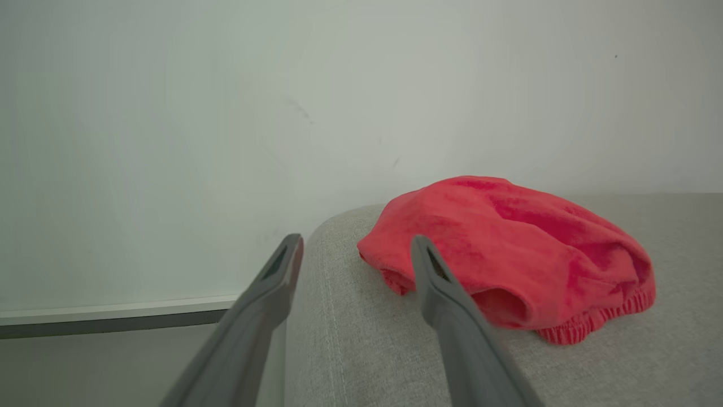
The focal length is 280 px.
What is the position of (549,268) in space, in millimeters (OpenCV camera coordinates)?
(92, 20, 131)

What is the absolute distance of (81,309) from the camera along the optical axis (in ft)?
1.608

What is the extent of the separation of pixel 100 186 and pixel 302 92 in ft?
1.075

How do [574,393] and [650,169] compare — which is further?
[650,169]

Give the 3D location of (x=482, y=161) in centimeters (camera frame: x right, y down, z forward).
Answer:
(22.6, -12.0, 49.8)

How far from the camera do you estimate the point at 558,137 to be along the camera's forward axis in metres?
0.496

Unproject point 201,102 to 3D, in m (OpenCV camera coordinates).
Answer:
(-0.211, -0.168, 0.364)

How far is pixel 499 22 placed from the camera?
1.241 ft

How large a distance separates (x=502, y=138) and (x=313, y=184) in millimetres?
342

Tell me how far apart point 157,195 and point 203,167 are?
8.6 cm

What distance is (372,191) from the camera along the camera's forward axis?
1.608 feet

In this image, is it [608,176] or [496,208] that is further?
[608,176]

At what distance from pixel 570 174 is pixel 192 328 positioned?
83.0cm

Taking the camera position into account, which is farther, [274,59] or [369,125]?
[369,125]

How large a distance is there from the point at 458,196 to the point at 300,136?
0.297 meters

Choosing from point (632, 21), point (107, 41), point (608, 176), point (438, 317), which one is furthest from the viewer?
point (608, 176)

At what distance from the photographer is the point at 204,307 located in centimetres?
53.7

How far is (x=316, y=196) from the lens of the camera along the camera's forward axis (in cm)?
47.5

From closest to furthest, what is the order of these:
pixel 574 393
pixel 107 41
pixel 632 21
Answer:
pixel 574 393
pixel 107 41
pixel 632 21

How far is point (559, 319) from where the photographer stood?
13.4 cm

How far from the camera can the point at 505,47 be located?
0.398m

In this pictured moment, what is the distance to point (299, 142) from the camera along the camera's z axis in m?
0.419

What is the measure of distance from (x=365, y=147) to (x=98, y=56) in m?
0.357
